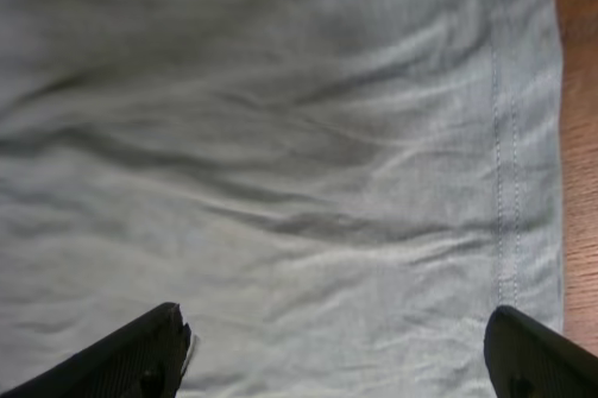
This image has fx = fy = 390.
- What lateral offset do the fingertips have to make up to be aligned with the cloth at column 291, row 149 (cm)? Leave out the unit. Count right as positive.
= -1.8
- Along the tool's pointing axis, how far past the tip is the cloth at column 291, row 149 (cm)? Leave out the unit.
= 7.7
